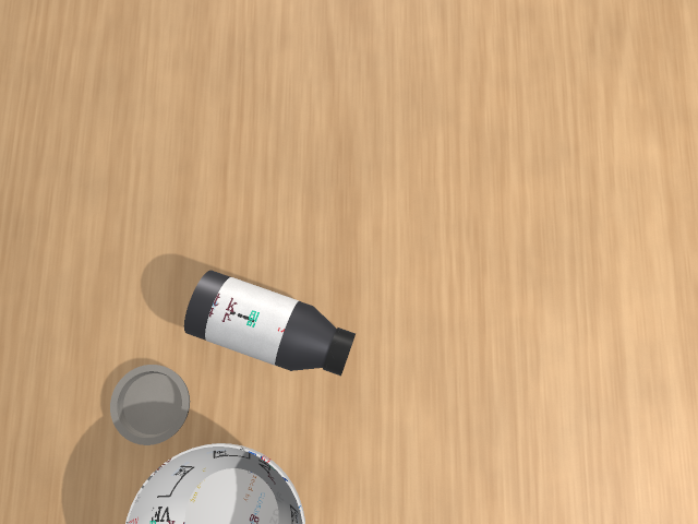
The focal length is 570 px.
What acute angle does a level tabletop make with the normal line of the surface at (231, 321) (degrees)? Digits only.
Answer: 75
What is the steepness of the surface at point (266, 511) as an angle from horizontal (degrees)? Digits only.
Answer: 0
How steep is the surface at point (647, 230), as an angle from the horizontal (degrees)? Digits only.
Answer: 0
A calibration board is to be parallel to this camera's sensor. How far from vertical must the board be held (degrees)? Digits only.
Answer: 79
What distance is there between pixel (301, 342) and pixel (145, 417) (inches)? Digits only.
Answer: 5.0
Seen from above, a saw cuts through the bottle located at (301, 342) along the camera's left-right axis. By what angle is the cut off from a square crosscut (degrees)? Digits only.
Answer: 73
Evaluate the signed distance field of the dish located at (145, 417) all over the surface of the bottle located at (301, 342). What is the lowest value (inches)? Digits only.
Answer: 1.1
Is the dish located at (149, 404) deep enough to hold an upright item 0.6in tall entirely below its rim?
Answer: no
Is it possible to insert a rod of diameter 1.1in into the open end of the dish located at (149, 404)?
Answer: yes
